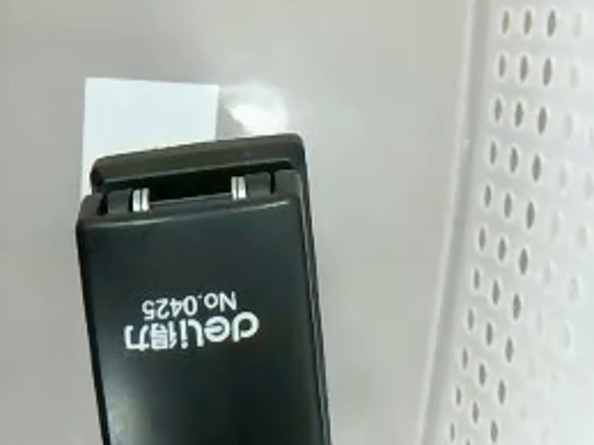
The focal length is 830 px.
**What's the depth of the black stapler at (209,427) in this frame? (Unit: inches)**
4.0 in

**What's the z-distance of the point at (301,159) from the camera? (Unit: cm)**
11.3 cm

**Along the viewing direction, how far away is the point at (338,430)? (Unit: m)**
0.250 m

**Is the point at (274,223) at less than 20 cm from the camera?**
yes

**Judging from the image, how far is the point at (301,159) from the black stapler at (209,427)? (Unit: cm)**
3.8 cm

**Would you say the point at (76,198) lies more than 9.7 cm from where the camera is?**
yes

